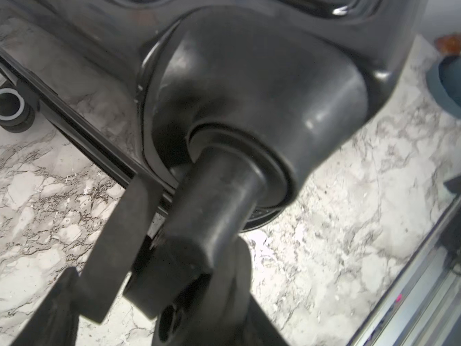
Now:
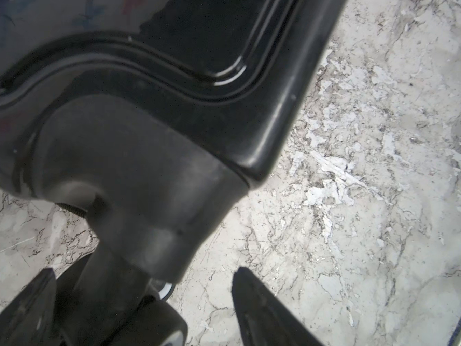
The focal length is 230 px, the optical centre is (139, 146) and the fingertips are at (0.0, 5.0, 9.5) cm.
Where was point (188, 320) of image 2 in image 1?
[110, 330]
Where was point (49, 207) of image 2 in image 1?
[23, 200]
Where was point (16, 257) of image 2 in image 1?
out of view
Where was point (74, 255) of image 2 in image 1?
[31, 248]
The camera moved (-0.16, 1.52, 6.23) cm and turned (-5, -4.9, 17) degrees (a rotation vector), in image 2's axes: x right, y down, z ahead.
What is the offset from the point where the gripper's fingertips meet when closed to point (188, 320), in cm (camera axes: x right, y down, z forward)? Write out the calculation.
Match in image 1: (110, 330)
Lens distortion: small
Without the rotation = (110, 330) rotated by (5, 4.9, -17) degrees = (180, 297)
Parallax in y = 297 − 320 = -23 px
Pixels from centre = 297 − 146 = 151 px
Depth = (focal length × move down − pixels from centre × move ahead) ÷ parallax = (230 × 1.52 − 151 × 6.23) ÷ (-23) = (349.6 − 940.73) ÷ (-23) = -591.13 ÷ (-23) = 25.7 cm
Right of the camera ≈ 5.5 cm
Down from the camera ≈ 18.3 cm
From the fingertips = (right, down, depth) − fingertips = (5.5, 18.3, 25.7) − (0.0, 5.0, 9.5) = (5.5, 13.3, 16.2) cm
Between the fingers? no
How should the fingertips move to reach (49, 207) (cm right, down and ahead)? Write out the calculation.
Match in image 1: (23, 200)
Lens distortion: small, but non-square pixels can throw off triangulation
Depth ≈ 29.2 cm
Right of the camera ≈ -11.4 cm
Down from the camera ≈ 7.3 cm
From the fingertips = (right, down, depth) − fingertips = (-11.4, 7.3, 29.2) − (0.0, 5.0, 9.5) = (-11.4, 2.3, 19.7) cm
Between the fingers? no
